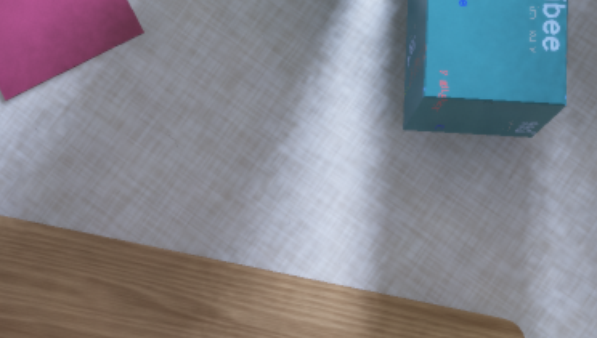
How much distance separates the camera from the surface at (x=456, y=156), in cm? -> 73.2
How far does the surface at (x=236, y=295) lie from the point of view of this shot, in cm? -> 71.1
What distance separates the surface at (x=31, y=157) from the surface at (x=485, y=23), in cm? -> 23.1
What's the depth to the surface at (x=485, y=23), in cm? -> 66.8
Tell me how far into the scene the surface at (x=548, y=44) sits, measured from the camera. Report lengths in cm. -> 66.8
Report the depth value at the surface at (x=361, y=24). Report lengths in cm. -> 74.1
